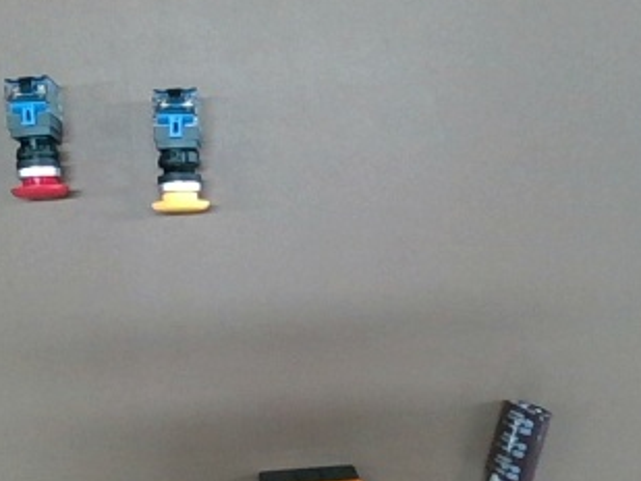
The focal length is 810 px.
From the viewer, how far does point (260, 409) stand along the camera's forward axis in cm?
57.2

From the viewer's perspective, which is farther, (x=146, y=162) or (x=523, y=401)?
(x=523, y=401)

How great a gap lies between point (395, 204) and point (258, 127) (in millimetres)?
109

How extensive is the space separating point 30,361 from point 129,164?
0.16 meters

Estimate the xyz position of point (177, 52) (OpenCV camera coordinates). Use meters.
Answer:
(-0.100, -0.130, 0.550)

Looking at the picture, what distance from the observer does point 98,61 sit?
1.788 feet

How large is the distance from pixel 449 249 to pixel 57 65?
0.992 feet

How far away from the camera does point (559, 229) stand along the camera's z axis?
0.58m

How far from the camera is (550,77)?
575 mm

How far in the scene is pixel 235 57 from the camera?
1.816 ft

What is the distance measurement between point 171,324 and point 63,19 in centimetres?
22.6

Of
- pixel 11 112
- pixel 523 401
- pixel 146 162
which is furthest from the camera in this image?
pixel 523 401

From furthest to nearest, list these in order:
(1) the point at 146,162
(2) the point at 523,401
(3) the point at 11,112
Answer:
(2) the point at 523,401, (1) the point at 146,162, (3) the point at 11,112

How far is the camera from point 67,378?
0.56 meters

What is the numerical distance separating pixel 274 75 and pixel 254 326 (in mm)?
176

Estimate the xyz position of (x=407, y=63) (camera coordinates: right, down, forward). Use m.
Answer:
(0.058, -0.122, 0.565)

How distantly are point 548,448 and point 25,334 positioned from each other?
1.255 feet

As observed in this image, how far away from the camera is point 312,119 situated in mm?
561

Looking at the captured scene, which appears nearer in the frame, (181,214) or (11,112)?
(11,112)

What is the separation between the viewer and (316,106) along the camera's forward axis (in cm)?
56.1

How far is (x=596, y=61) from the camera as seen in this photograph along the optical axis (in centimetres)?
57.7

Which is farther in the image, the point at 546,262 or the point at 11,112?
the point at 546,262

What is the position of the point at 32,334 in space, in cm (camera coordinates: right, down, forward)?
(-20.6, 6.8, 55.3)
